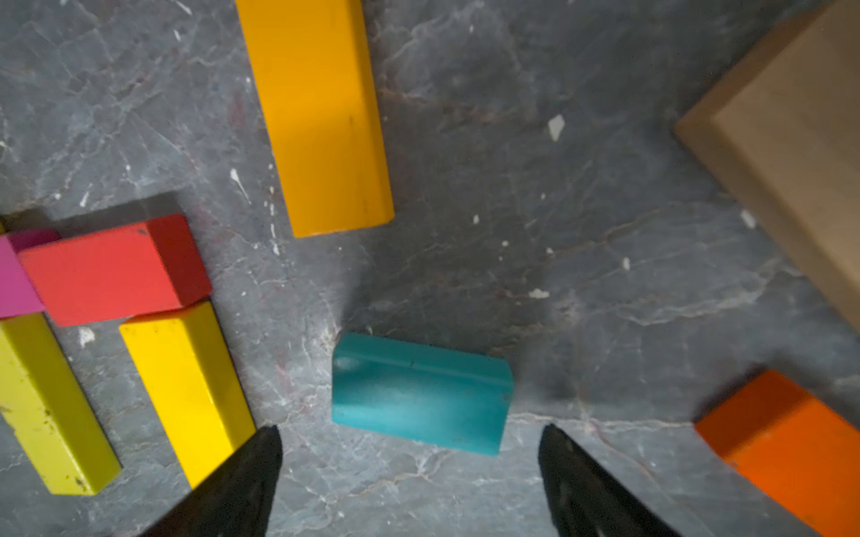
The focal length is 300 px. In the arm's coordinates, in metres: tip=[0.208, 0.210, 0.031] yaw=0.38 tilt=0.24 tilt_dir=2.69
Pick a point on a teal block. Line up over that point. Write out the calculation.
Teal block: pixel (418, 392)
Going straight down, the gripper lands at: (424, 419)
Offset right in the picture ≈ -0.003 m
Offset up in the picture ≈ 0.010 m
Picture right, in the arm's axes = (cos(yaw), sin(yaw)) = (cos(0.38), sin(0.38)) = (0.929, 0.371)
Picture up, in the arm's axes = (-sin(yaw), cos(yaw)) = (-0.371, 0.929)
Move = offset right × picture right + offset up × picture up = -0.003 × (0.929, 0.371) + 0.010 × (-0.371, 0.929) = (-0.006, 0.008) m
Goal = tip + move = (0.208, 0.210) + (-0.006, 0.008) = (0.202, 0.218) m
Length of the move = √((-0.006)² + 0.008²) = 0.010 m
Lined up before the move (within 0.02 m)? 0.010 < 0.02, so yes
